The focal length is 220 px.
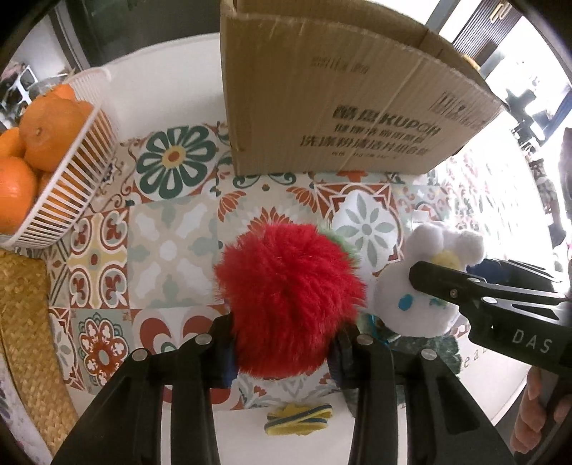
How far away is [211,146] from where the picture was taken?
8.08 inches

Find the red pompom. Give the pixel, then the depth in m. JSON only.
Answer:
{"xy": [290, 304], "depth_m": 0.076}

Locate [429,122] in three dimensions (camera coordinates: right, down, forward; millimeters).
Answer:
(118, -97, 128)

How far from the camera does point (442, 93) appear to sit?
0.094 meters

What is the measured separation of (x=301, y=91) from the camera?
4.08 inches

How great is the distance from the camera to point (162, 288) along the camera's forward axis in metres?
0.168

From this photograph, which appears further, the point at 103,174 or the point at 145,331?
the point at 103,174

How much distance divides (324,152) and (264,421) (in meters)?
0.246

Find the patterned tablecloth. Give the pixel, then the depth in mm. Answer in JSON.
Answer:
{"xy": [168, 247], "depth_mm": 177}

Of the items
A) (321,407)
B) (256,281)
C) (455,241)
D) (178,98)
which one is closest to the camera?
(256,281)

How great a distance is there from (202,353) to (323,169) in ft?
0.619

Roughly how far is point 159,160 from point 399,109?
22.7 cm

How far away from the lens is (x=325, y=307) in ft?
0.258

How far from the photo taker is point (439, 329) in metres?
0.117

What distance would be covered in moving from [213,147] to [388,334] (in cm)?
24.6

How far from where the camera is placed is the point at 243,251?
0.086 metres

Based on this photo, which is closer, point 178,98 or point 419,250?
point 419,250

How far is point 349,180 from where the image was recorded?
0.215m

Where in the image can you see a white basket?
[72,186]

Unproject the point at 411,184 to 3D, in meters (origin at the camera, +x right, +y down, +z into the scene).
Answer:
(0.156, -0.072, 0.229)
